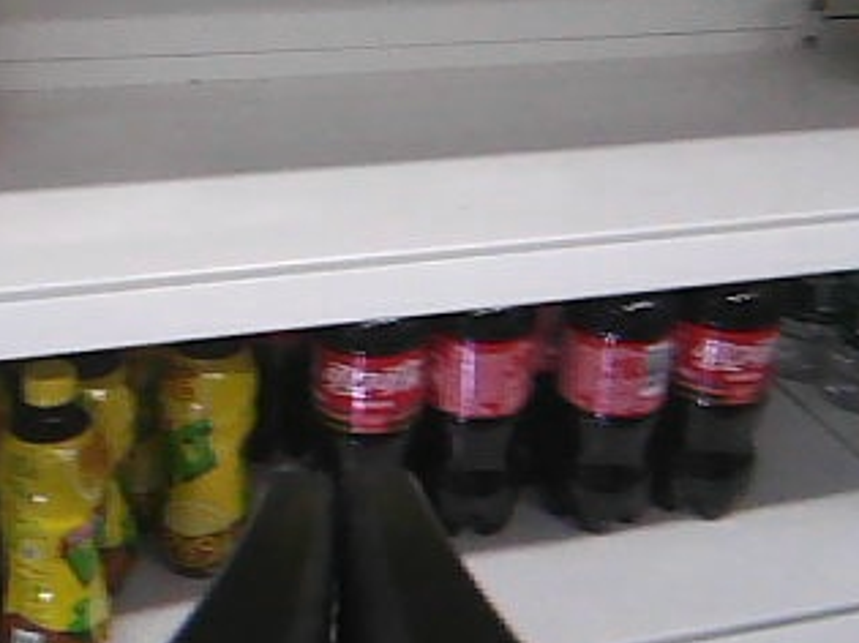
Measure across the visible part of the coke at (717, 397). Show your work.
Real size ≈ 6.6 cm
Opposite edges: (673, 388), (761, 406)
Size in the image = √((761 − 673)² + (406 − 388)²) = 90 px
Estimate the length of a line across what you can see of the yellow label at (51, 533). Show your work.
Real size ≈ 5.3 cm
Opposite edges: (7, 536), (99, 530)
Size in the image = √((99 − 7)² + (536 − 530)²) = 92 px
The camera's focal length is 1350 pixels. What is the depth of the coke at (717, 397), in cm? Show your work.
Depth = focal length × real size / size in the image = 1350 × 6.6 / 90 = 99.0 cm
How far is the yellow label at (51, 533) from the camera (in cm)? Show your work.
Depth = focal length × real size / size in the image = 1350 × 5.3 / 92 = 77.8 cm
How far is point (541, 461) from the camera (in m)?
1.007
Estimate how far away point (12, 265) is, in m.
0.693
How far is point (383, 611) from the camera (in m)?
0.091
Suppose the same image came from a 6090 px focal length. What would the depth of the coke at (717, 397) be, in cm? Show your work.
Depth = focal length × real size / size in the image = 6090 × 6.6 / 90 = 446.6 cm
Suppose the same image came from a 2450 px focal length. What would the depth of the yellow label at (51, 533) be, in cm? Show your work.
Depth = focal length × real size / size in the image = 2450 × 5.3 / 92 = 141.1 cm
